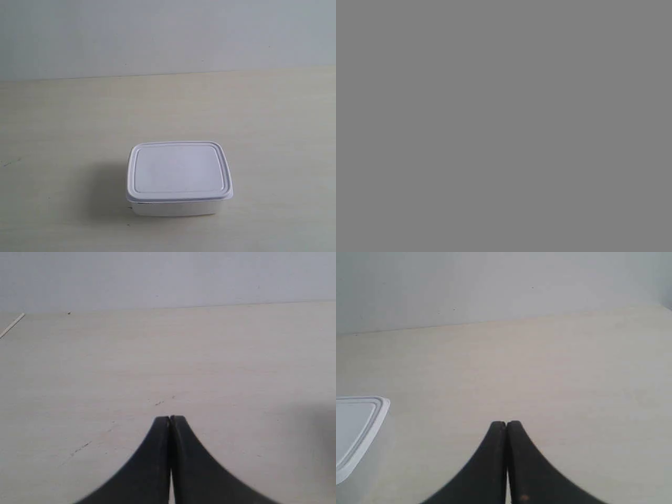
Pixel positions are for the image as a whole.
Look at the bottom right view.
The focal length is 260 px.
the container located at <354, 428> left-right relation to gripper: Left.
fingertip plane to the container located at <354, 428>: 6.8in.
